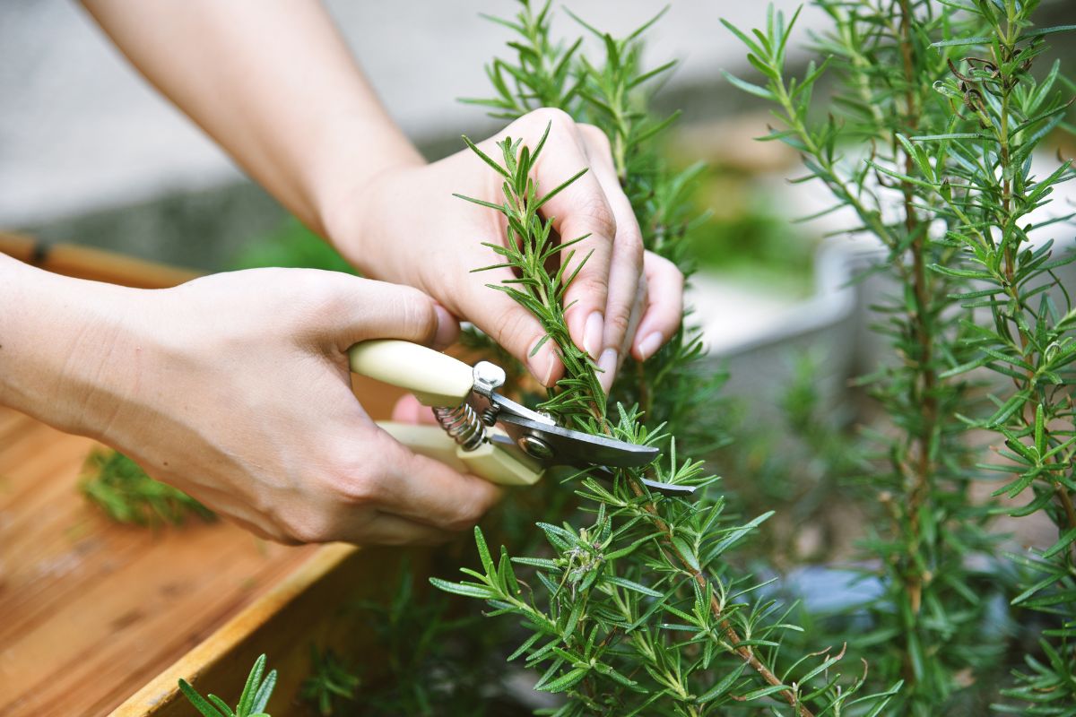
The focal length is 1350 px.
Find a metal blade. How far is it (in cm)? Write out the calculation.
Location: (572, 445)
Edge pixels: (497, 419), (651, 460)
Size in the image = √((651 − 497)² + (460 − 419)²) = 159 px
Real size ≈ 6.4 cm
Depth = focal length × real size ÷ size in the image = 1350 × 6.4 ÷ 159 = 54.3 cm
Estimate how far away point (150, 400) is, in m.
0.59
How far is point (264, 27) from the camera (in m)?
0.76
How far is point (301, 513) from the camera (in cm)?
61.8
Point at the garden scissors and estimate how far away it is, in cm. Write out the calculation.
Location: (486, 419)
Edge pixels: (348, 355), (689, 494)
Size in the image = √((689 − 348)² + (494 − 355)²) = 368 px
Real size ≈ 15.9 cm
Depth = focal length × real size ÷ size in the image = 1350 × 15.9 ÷ 368 = 58.3 cm
